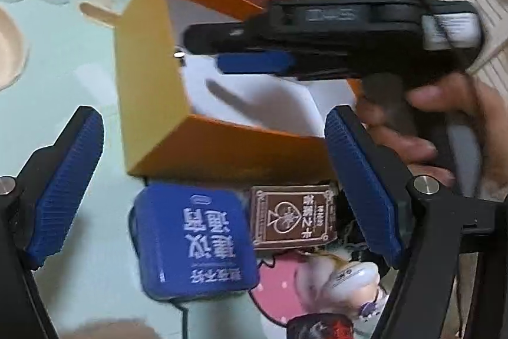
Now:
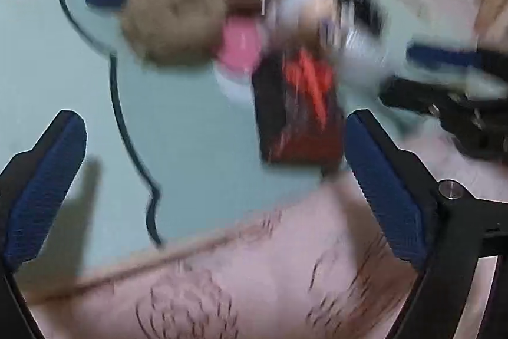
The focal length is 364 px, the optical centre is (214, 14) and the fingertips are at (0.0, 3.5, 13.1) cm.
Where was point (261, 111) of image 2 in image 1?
out of view
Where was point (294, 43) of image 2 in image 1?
[333, 307]
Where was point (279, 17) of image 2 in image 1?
[326, 291]
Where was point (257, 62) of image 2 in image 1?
[295, 311]
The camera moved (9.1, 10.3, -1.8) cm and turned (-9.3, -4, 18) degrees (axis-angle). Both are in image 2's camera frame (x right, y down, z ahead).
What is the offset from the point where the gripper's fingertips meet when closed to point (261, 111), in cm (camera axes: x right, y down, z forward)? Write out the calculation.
Match in image 1: out of view, so can't triangulate
Depth by eye ≈ 17.2 cm
Right of the camera = (x − centre x) × depth ÷ focal length = (261 − 214) × 17.2 ÷ 364 = 2.2 cm
Down from the camera = (y − centre y) × depth ÷ focal length = (111 − 14) × 17.2 ÷ 364 = 4.6 cm
From the fingertips = (right, down, depth) − fingertips = (2.2, 4.6, 17.2) − (0.0, 3.5, 13.1) = (2.2, 1.1, 4.1) cm
Is that point where the fingertips would close? no
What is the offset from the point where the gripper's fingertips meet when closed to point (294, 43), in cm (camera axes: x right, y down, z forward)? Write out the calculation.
Match in image 1: (333, 307)
Lens distortion: too large to triangulate
Depth by eye ≈ 19.2 cm
Right of the camera = (x − centre x) × depth ÷ focal length = (294 − 214) × 19.2 ÷ 364 = 4.2 cm
Down from the camera = (y − centre y) × depth ÷ focal length = (43 − 14) × 19.2 ÷ 364 = 1.5 cm
From the fingertips = (right, down, depth) − fingertips = (4.2, 1.5, 19.2) − (0.0, 3.5, 13.1) = (4.2, -2.0, 6.1) cm
Is that point where the fingertips would close? no
